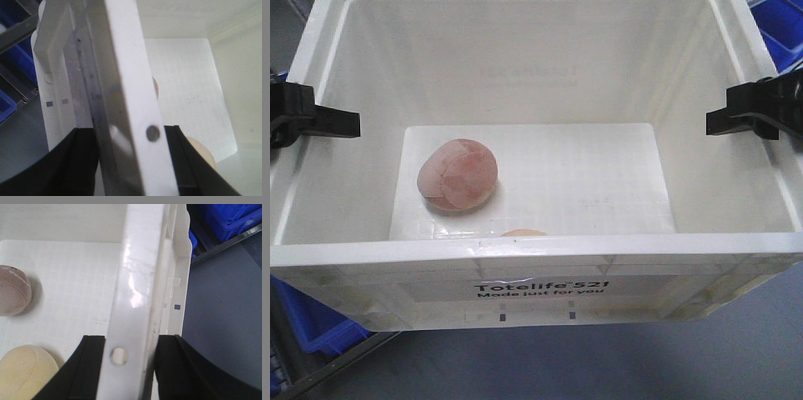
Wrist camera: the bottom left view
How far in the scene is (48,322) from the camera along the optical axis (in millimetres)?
346

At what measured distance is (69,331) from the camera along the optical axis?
33.2 cm

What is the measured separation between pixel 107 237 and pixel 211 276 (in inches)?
33.05

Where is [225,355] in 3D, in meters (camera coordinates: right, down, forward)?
(0.491, 0.316, 1.054)

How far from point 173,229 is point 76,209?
18.0 cm

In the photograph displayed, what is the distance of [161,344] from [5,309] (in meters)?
0.299

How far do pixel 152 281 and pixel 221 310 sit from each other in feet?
3.659

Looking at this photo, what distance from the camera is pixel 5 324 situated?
0.369m

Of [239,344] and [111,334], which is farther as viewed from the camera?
[239,344]

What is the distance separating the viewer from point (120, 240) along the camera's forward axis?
1.037 feet

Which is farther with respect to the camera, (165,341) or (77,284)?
(77,284)

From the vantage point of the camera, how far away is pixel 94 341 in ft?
0.323

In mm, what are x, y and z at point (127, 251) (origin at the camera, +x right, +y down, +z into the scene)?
(-1, -17, 79)

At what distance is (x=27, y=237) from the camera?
37.0 centimetres

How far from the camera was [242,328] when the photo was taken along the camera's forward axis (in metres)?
1.062

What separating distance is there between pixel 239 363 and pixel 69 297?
3.291 feet

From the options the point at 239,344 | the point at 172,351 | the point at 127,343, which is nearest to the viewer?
the point at 127,343

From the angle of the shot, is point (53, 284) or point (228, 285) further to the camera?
point (228, 285)

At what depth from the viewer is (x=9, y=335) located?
14.25 inches

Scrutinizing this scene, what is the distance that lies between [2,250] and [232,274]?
3.303 feet

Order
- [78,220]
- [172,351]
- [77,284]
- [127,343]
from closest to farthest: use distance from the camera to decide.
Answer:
[127,343], [172,351], [78,220], [77,284]

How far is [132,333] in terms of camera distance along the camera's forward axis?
7.3 cm

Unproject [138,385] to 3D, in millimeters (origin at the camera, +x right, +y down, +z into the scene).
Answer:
(3, 31, 70)
